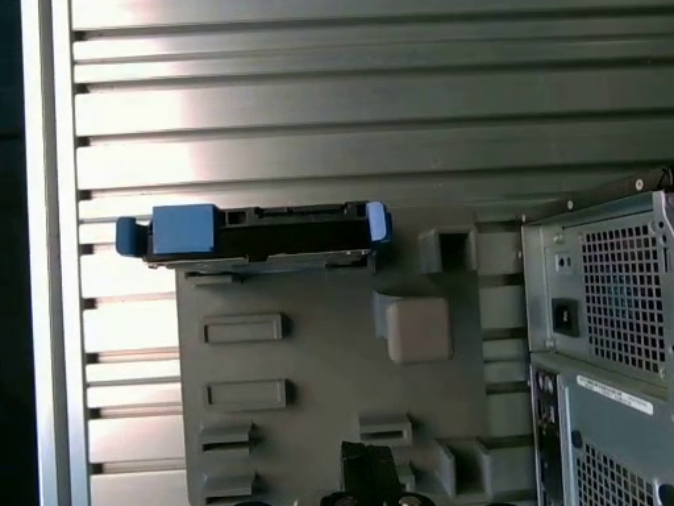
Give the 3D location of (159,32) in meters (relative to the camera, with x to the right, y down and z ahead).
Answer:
(-0.133, -0.165, 0.389)

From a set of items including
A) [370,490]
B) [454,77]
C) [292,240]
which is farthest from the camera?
[454,77]

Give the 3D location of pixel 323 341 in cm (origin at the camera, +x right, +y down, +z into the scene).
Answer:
(-1.0, 6.4, 37.4)

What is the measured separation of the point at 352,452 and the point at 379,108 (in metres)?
0.293

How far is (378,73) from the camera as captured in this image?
0.392 m

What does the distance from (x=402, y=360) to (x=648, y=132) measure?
295 mm

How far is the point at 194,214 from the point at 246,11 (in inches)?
9.28

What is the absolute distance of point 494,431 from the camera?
0.380 metres

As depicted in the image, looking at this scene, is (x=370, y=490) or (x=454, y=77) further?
(x=454, y=77)

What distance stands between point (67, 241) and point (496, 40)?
354 millimetres

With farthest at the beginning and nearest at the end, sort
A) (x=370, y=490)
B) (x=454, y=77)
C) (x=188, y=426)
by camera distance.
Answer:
(x=454, y=77), (x=188, y=426), (x=370, y=490)

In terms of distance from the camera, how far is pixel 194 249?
221 millimetres

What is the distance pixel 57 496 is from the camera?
0.368 metres

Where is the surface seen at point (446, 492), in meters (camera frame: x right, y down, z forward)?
(0.078, 0.170, 0.367)

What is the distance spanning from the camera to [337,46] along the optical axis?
1.286 feet

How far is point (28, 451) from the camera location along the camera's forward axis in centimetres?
117.2

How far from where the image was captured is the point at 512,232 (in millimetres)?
388

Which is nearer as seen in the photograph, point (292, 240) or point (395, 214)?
point (292, 240)

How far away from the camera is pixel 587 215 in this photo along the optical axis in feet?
0.994

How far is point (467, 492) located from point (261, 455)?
14.4cm

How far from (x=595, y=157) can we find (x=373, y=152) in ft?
0.554

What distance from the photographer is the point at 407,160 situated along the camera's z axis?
38.9 cm
